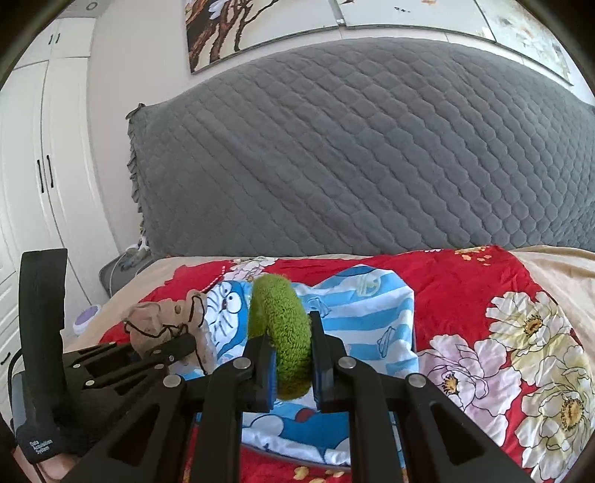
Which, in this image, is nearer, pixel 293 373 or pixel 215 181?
pixel 293 373

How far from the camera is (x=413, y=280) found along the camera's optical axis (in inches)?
13.20

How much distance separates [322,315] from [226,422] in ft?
0.90

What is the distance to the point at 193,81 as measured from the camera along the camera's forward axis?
655mm

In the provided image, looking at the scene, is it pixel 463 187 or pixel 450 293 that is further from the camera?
pixel 463 187

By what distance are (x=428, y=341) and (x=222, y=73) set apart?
0.81 metres

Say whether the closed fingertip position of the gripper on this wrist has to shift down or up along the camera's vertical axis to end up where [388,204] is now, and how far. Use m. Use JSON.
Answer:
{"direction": "up", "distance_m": 0.160}

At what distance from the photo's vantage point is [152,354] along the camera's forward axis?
135mm

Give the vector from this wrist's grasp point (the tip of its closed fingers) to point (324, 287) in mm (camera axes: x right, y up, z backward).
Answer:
(40, -4, -200)

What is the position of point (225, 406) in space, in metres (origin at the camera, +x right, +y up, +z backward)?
(-0.020, -0.042, -0.053)

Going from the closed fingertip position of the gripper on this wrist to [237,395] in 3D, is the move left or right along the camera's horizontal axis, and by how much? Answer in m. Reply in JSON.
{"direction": "left", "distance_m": 0.020}

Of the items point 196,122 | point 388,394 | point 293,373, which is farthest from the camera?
point 196,122

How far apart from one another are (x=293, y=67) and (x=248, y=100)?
148mm

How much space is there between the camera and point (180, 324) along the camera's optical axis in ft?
0.60

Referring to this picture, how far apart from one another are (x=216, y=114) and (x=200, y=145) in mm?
99

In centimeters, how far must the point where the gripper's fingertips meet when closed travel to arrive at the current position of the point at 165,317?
12.5

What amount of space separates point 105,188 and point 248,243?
1.29 metres

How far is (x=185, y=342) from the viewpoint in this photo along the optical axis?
0.17m

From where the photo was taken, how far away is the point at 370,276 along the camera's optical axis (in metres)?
0.28

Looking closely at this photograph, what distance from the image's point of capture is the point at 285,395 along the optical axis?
0.09 meters

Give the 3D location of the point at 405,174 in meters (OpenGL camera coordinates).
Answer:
(0.242, 0.186, -0.435)

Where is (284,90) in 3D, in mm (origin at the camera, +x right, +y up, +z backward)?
(-27, 414, -444)

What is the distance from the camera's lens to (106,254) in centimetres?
116.2

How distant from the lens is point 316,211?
1.703 ft

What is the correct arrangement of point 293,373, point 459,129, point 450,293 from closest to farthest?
point 293,373 < point 450,293 < point 459,129

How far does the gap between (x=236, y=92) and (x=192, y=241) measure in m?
0.46

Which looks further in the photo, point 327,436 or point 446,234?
point 446,234
